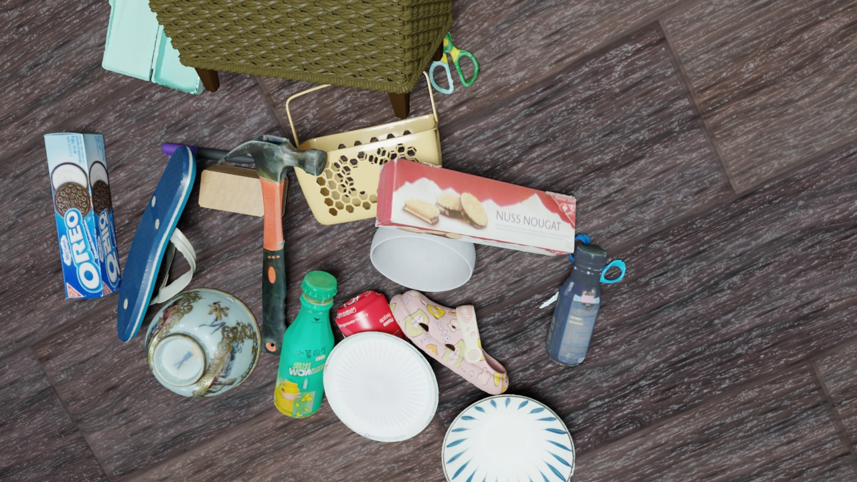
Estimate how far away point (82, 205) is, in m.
0.822
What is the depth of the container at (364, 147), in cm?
77.2
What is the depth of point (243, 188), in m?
0.795
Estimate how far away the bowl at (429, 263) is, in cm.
79.7
